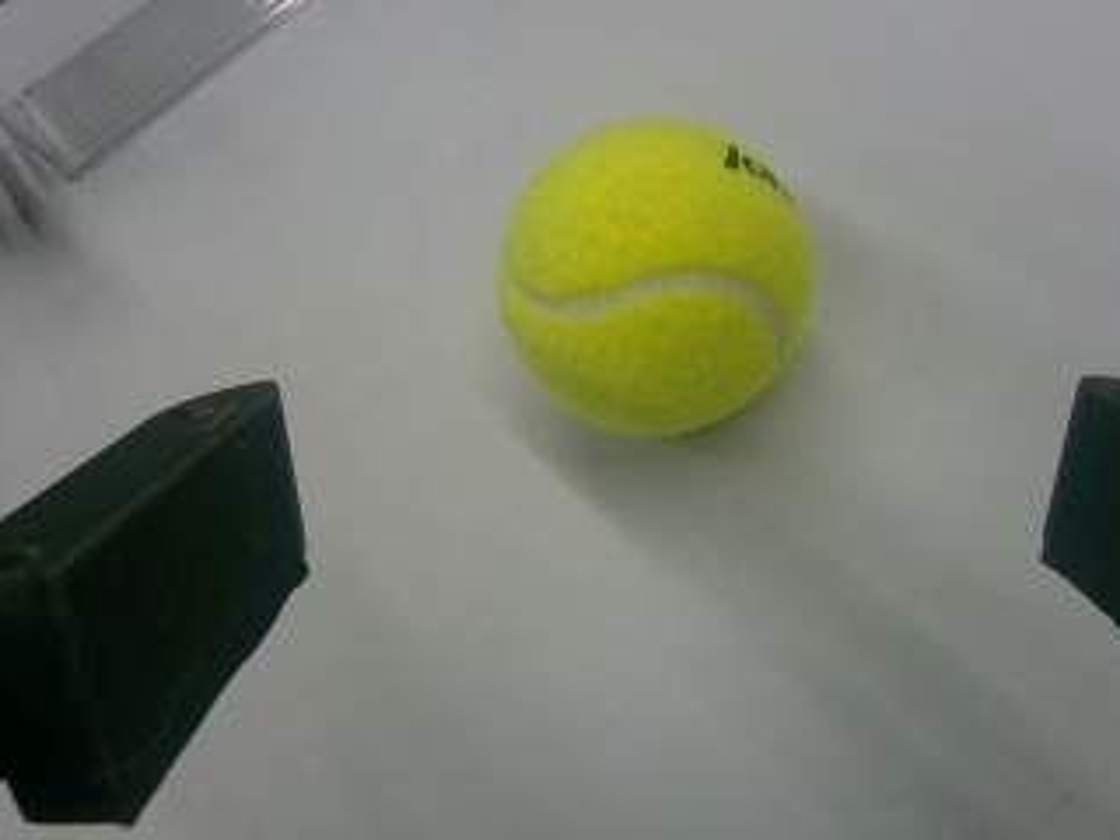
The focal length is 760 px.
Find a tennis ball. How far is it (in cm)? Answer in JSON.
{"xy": [659, 271], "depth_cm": 13.2}
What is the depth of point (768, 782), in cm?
14.1
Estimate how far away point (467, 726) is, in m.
0.162
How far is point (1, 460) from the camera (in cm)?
24.7
